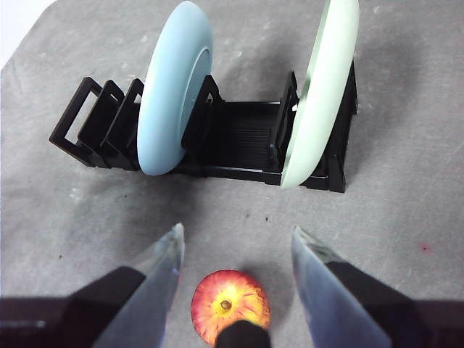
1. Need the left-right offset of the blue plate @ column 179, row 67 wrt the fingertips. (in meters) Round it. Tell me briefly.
Roughly 0.05 m to the left.
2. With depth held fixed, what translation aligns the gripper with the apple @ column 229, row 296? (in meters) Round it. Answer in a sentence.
That's 0.01 m to the left and 0.14 m down.
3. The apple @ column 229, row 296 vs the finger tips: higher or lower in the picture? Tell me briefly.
The apple @ column 229, row 296 is lower in the picture.
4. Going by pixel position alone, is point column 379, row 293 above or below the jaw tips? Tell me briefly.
In the picture, point column 379, row 293 is below the jaw tips.
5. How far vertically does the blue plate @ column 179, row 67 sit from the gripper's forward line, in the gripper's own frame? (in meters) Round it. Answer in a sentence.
Move 0.05 m up.
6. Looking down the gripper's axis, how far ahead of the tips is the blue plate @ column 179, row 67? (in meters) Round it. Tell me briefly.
About 0.20 m, forward only.
